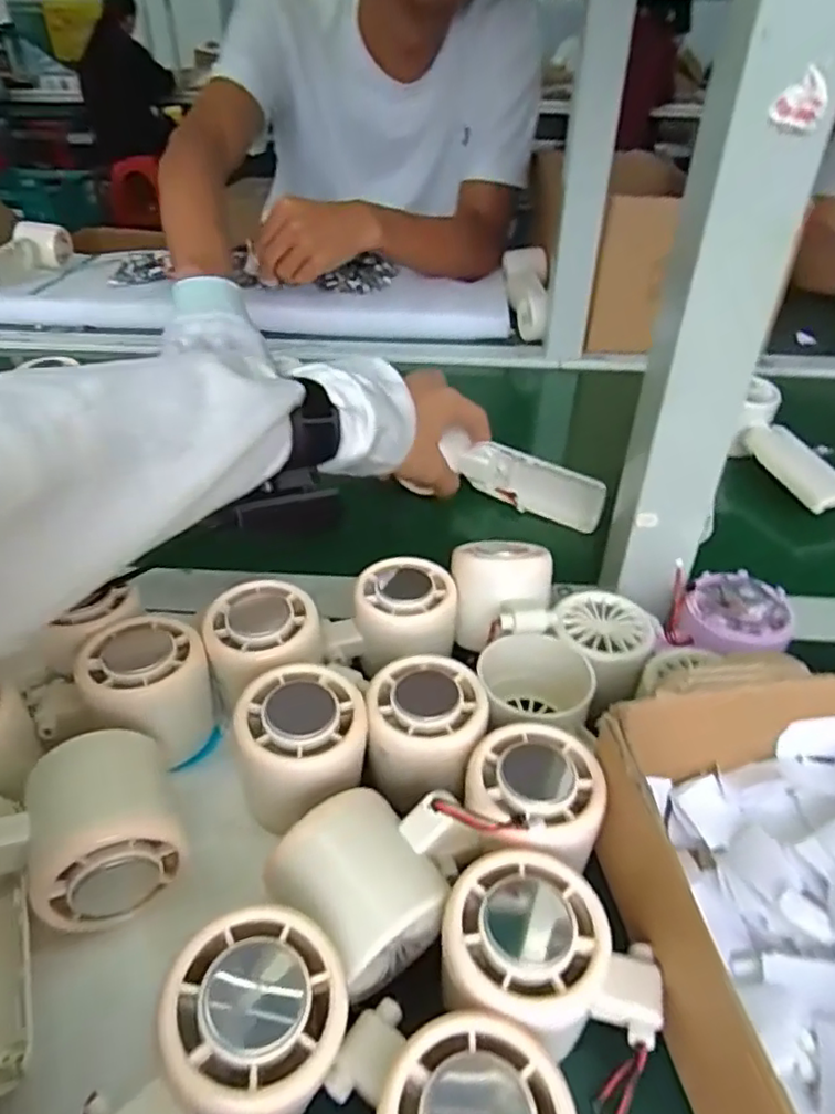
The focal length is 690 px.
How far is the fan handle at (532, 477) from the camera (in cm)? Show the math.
Edge pixels: (441, 451), (603, 511)
Actual size: about 13.2 cm
Apparent size = sqrt((603 - 441)^2 + (511 - 451)^2) = 173 px
Distance = focal length * actual size / apparent size = 690 * 13.2 / 173 = 52.6 cm
